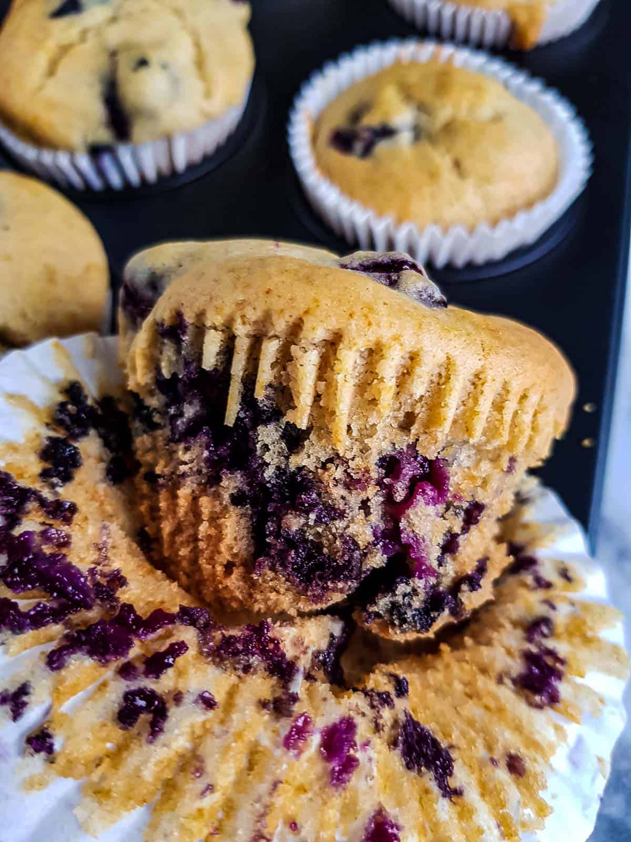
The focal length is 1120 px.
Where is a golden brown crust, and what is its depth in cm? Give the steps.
Location: (355, 325)
Endpoints: (126, 271), (567, 409)
Apparent span = √((567 - 126)² + (409 - 271)²) = 462 px
Physical span ≈ 6.6 cm
Distance from the camera = focal length · physical span / apparent span = 1120 · 6.6 / 462 = 16.0 cm
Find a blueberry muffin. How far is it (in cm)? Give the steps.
Location: (330, 429)
Endpoints: (124, 345), (508, 503)
Apparent span = √((508 - 124)² + (503 - 345)²) = 415 px
Physical span ≈ 6.2 cm
Distance from the camera = focal length · physical span / apparent span = 1120 · 6.2 / 415 = 16.7 cm
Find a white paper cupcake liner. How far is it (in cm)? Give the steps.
Location: (437, 236)
Endpoints: (288, 134), (586, 183)
Apparent span = √((586 - 288)² + (183 - 134)²) = 302 px
Physical span ≈ 7.3 cm
Distance from the camera = focal length · physical span / apparent span = 1120 · 7.3 / 302 = 27.1 cm
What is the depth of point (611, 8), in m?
0.32
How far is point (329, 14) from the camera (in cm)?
31.9
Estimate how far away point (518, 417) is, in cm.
16.6
